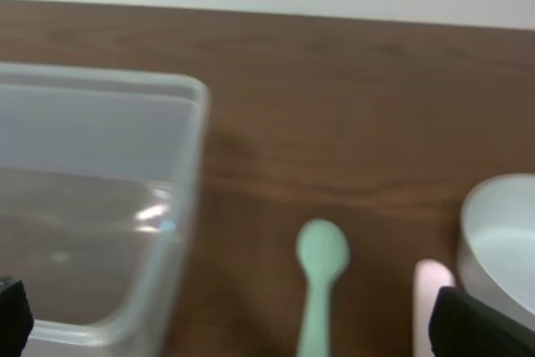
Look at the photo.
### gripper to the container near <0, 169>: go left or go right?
Left

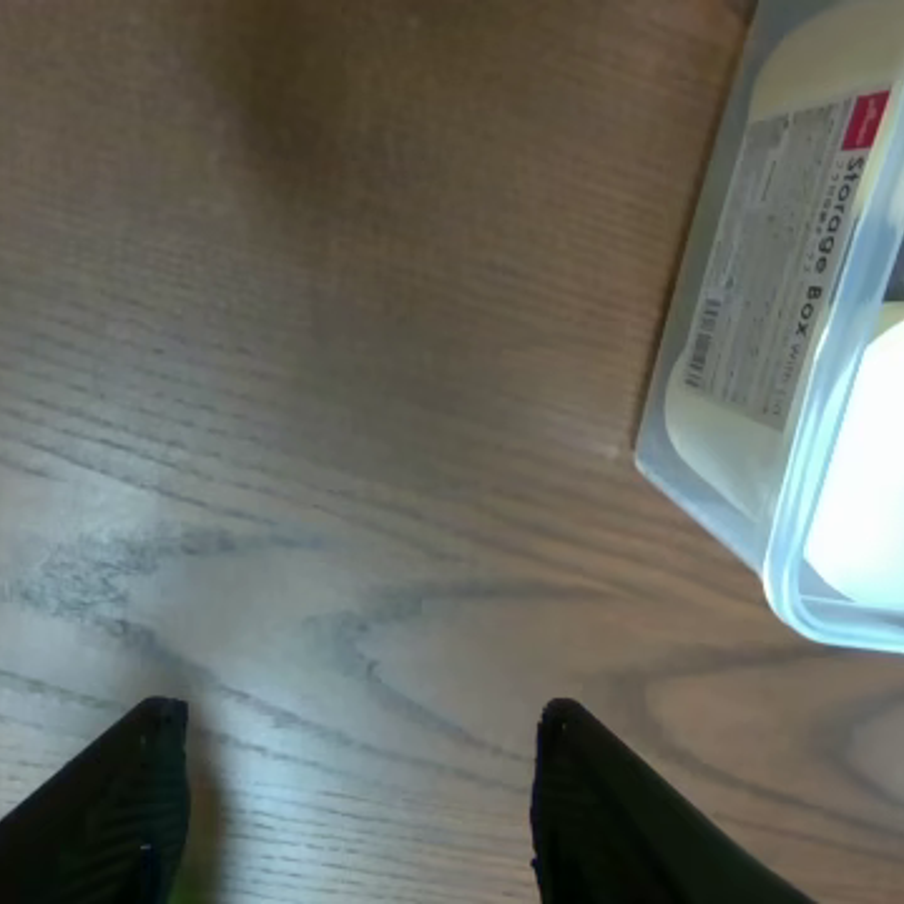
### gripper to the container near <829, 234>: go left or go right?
Right

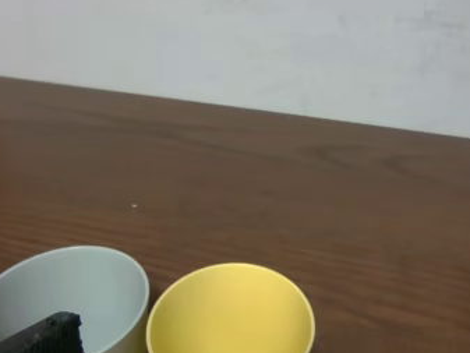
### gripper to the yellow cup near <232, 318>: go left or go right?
Left

